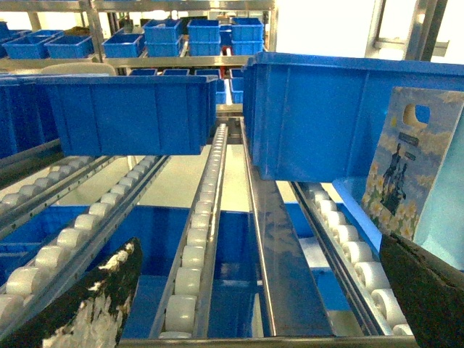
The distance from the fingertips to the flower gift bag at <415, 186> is 0.222 metres.
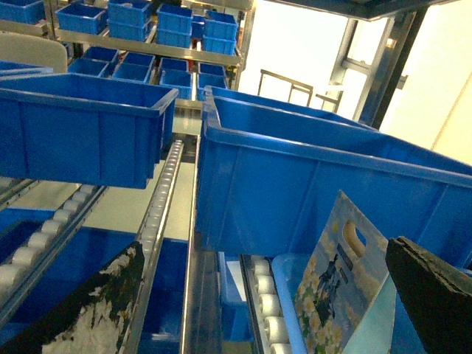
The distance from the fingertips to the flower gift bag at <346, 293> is 0.204 metres.
